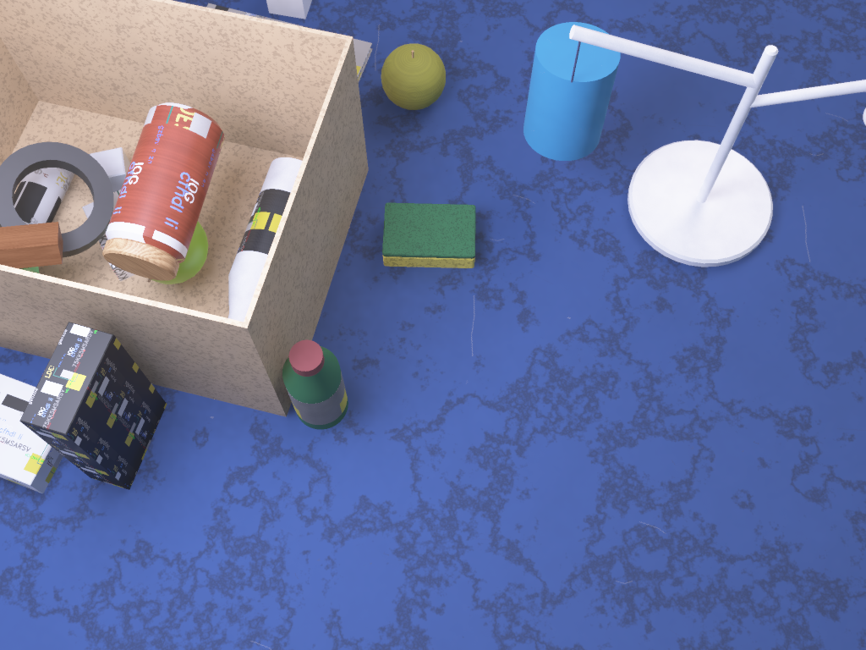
point (769, 99) depth from viewpoint: 89 cm.
Distance (the box near (95, 406), the mug near (563, 102)): 50 cm.
the mug near (563, 102) range from camera: 91 cm.
the bottle near (315, 385) observed depth: 87 cm.
the box near (95, 406) camera depth: 82 cm.
point (384, 80) vs point (337, 90) nearer: Point (337, 90).
